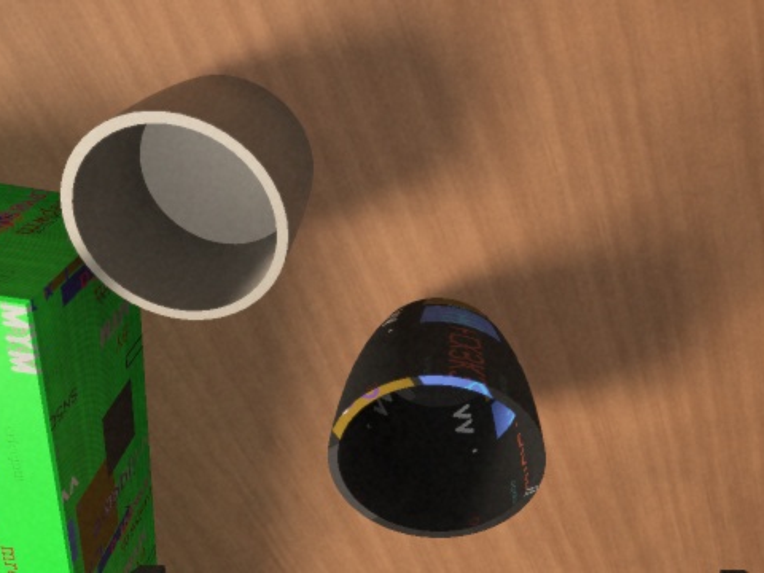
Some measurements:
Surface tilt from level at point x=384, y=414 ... 77 deg
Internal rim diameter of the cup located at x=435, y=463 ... 0.053 m
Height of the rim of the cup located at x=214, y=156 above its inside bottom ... 0.036 m
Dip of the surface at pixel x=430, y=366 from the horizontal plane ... 90 deg
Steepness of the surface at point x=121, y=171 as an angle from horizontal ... 88 deg
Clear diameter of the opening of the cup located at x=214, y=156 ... 0.047 m
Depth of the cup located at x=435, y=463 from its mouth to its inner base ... 0.048 m
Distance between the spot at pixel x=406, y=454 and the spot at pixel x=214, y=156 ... 0.109 m
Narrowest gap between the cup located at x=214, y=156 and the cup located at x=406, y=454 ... 0.035 m
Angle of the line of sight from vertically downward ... 30 deg
